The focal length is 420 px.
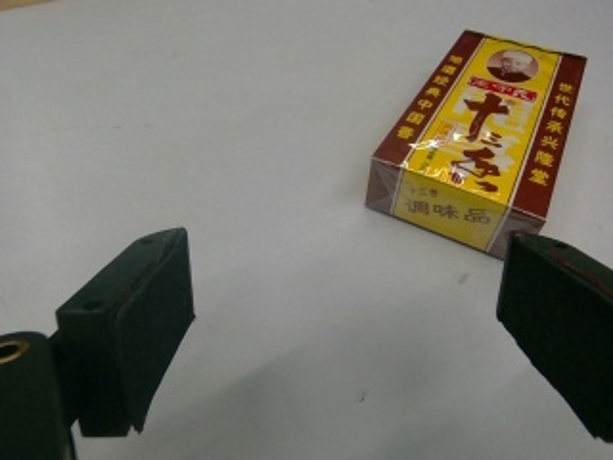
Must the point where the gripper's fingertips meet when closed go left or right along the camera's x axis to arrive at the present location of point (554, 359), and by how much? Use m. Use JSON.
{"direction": "right", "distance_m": 0.038}

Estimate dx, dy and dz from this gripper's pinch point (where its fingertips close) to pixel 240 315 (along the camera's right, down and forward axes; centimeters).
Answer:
(-3.0, 1.9, 1.6)

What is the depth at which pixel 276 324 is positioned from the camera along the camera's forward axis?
12.8 cm

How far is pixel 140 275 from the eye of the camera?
0.07 metres

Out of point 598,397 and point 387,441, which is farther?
point 387,441

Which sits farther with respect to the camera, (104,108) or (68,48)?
(68,48)

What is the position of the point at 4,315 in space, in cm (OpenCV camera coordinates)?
(-9.5, 2.7, 12.9)

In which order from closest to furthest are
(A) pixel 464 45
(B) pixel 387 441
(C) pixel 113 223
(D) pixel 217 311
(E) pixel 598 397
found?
(E) pixel 598 397, (B) pixel 387 441, (D) pixel 217 311, (C) pixel 113 223, (A) pixel 464 45

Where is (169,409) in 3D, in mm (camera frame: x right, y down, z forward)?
(-37, 48, 111)

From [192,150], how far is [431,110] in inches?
3.99

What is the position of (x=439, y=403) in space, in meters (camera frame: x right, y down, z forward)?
(0.036, 0.047, 0.113)

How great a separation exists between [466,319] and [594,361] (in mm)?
60

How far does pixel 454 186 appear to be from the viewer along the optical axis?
5.31 inches

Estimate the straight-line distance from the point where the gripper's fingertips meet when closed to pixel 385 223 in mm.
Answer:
47

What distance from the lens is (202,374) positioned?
0.386 ft

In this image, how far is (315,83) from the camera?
219 mm

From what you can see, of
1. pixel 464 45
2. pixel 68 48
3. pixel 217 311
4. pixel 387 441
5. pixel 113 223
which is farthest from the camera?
pixel 68 48

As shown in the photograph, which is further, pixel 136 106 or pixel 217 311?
pixel 136 106

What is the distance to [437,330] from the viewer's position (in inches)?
5.01

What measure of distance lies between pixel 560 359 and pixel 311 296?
0.07 metres

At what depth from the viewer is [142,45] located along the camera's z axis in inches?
9.70

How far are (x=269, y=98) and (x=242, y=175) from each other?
0.191ft

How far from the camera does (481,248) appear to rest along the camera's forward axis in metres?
0.14

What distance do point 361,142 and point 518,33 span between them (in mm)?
158

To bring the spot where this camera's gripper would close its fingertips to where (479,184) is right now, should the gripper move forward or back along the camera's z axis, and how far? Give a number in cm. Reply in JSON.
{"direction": "forward", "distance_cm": 2.2}

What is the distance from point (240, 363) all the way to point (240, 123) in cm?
11.7

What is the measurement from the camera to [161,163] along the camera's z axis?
17.6 centimetres
